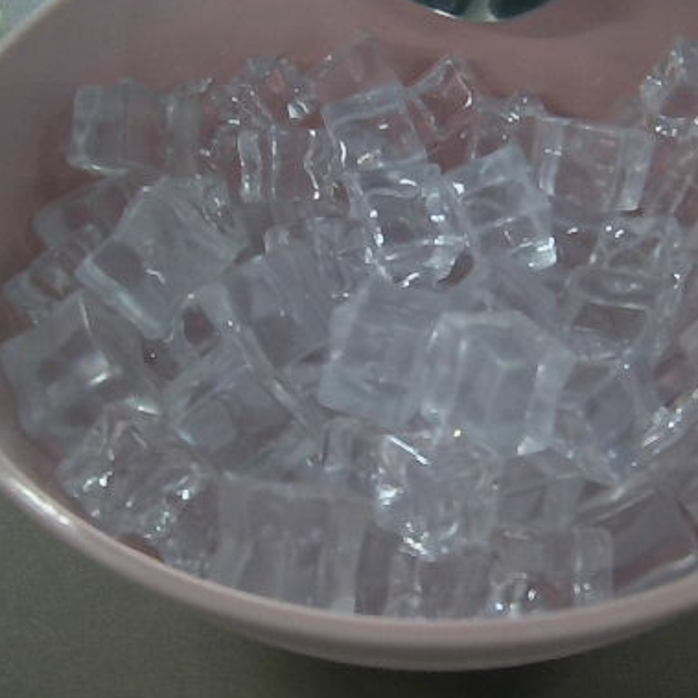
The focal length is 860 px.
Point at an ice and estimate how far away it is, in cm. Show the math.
Location: (505, 207)
Edges: (466, 230), (548, 197)
Size in pixels = √((548 − 466)² + (230 − 197)²) = 88 px
Physical size ≈ 2.2 cm
Depth = focal length × physical size / size in pixels = 860 × 2.2 / 88 = 21.5 cm
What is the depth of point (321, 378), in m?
0.18
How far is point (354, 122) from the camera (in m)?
0.22
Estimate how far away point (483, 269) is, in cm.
19.6
